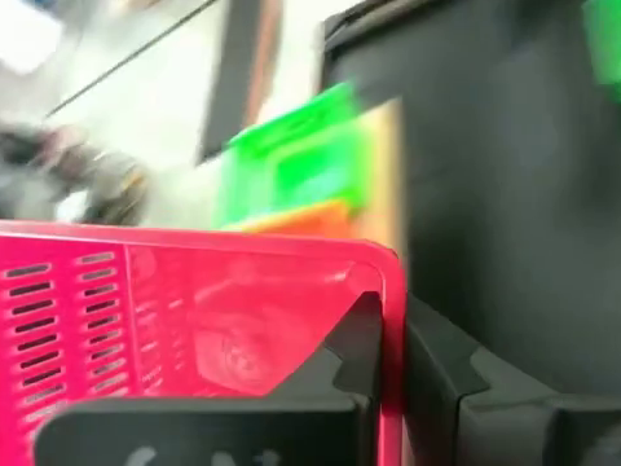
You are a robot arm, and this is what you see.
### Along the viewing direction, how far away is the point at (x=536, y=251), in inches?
approximately 16.8 inches

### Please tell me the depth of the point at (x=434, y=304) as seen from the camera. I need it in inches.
approximately 19.0 inches

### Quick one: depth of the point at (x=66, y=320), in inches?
approximately 7.0 inches

